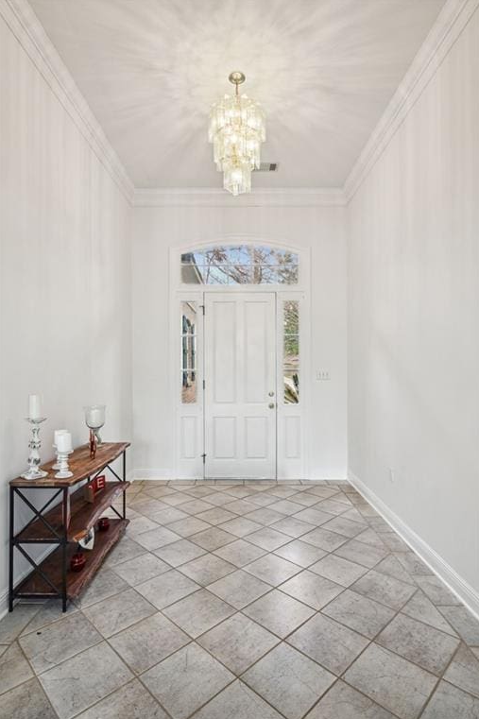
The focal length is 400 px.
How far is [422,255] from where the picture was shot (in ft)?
9.04

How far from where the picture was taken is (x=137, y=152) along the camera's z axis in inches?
152

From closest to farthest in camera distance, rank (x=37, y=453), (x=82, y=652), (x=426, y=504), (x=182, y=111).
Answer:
(x=82, y=652) → (x=37, y=453) → (x=426, y=504) → (x=182, y=111)

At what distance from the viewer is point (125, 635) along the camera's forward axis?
2001 millimetres

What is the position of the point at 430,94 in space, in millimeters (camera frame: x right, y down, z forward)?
(1265, -1759, 2634)

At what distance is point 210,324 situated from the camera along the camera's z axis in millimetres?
4712

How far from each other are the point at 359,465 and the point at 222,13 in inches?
154

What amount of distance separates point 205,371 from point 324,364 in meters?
1.41

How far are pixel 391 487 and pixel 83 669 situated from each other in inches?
100

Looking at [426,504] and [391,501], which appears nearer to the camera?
[426,504]

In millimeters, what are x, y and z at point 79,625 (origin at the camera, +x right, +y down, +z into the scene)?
(-834, 1392, 2075)

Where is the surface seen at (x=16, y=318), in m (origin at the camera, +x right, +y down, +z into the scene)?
(-1.28, -0.23, 2.28)

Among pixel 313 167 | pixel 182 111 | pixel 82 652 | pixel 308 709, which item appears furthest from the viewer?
pixel 313 167

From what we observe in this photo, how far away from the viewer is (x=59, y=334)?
9.33 feet

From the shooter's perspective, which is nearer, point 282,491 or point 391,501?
point 391,501

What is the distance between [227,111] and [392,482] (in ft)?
10.2

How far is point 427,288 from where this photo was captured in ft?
8.79

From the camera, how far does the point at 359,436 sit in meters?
4.22

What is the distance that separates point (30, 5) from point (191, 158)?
1.81 metres

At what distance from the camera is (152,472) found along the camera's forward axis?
4.68 metres

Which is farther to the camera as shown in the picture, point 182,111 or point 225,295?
point 225,295

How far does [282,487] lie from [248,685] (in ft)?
9.04

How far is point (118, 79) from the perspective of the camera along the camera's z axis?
113 inches
